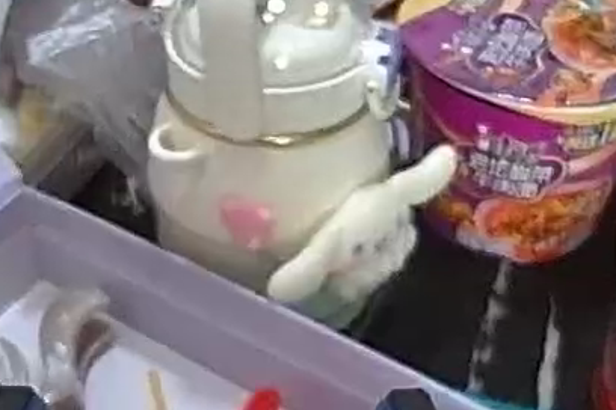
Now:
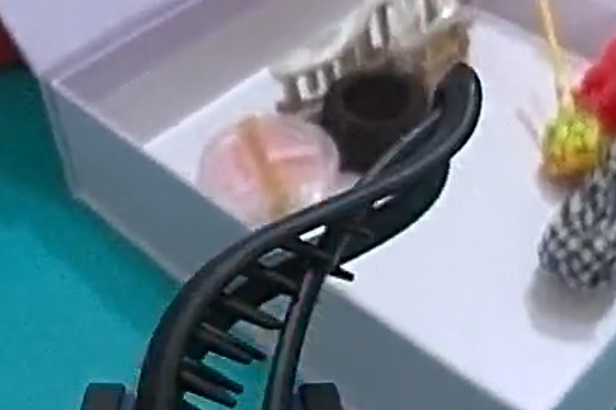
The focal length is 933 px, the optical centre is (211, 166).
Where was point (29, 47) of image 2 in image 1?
out of view
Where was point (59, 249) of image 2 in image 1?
out of view
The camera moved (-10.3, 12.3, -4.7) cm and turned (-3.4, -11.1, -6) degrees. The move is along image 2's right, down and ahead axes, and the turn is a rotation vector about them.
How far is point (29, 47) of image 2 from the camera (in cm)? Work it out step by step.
Same point in image 1: out of view, so can't triangulate
Estimated depth ≈ 35.0 cm
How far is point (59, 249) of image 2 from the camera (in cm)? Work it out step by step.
Same point in image 1: out of view, so can't triangulate
Estimated depth ≈ 36.3 cm
